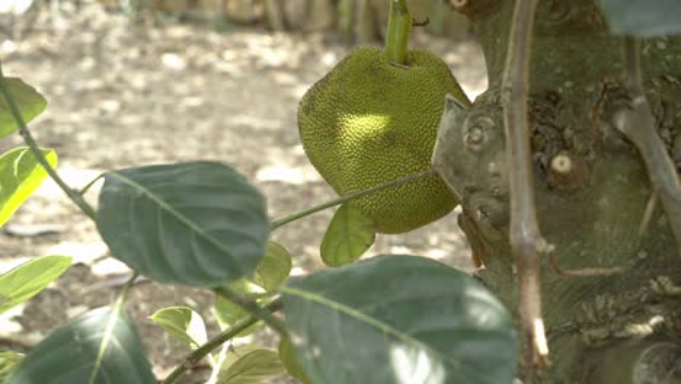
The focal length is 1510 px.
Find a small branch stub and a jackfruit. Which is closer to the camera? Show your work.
Small branch stub: pixel (566, 172), depth ≈ 132.6 cm
Jackfruit: pixel (380, 134), depth ≈ 158.8 cm
Depths: 132.6 < 158.8
Closer to the camera: small branch stub
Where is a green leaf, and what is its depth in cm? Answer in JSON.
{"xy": [184, 223], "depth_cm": 113.7}
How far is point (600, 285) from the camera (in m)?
1.364
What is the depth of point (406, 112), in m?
1.572
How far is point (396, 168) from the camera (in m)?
1.576
